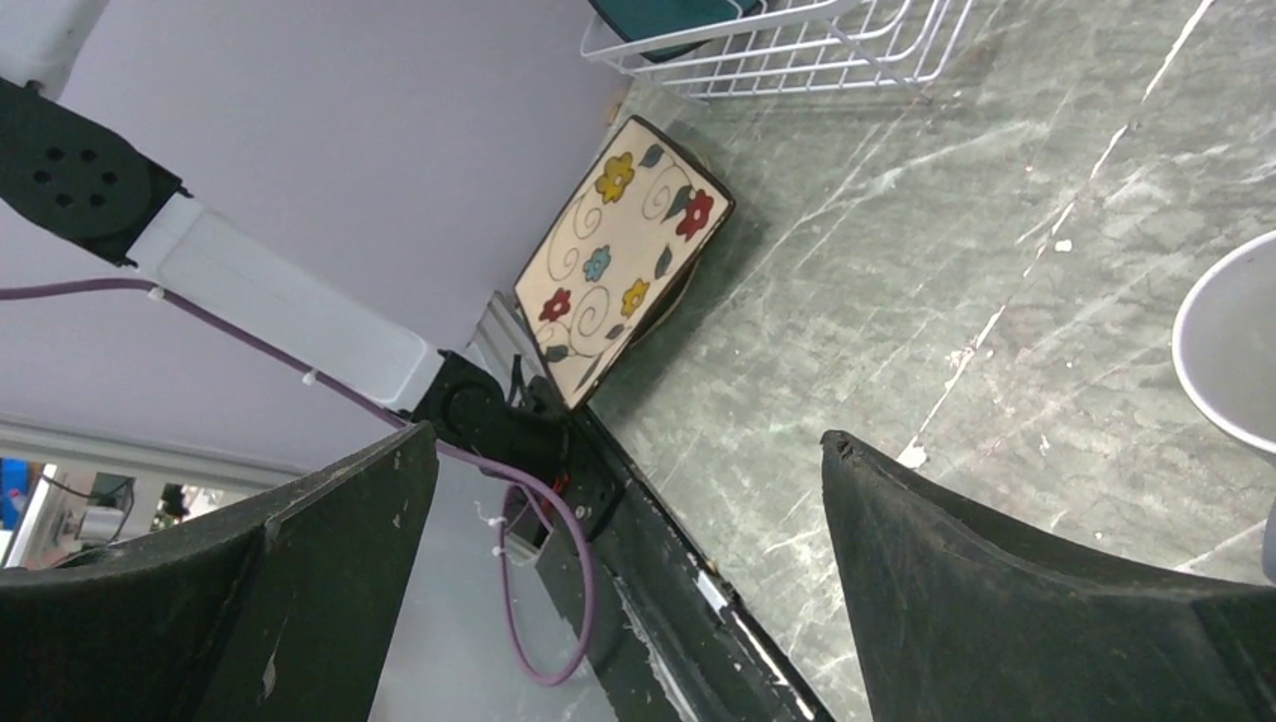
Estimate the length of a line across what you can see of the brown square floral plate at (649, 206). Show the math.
Real span ≈ 21.4 cm
Edge pixels: (538, 347), (688, 154)
Apparent span = √((688 - 538)² + (347 - 154)²) = 244 px
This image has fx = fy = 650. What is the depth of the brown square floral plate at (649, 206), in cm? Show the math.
Depth = focal length × real span / apparent span = 650 × 21.4 / 244 = 57.0 cm
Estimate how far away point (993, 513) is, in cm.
9.5
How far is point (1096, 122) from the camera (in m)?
0.318
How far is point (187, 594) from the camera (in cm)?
7.0
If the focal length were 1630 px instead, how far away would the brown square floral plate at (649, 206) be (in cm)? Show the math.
Depth = focal length × real span / apparent span = 1630 × 21.4 / 244 = 143.0 cm
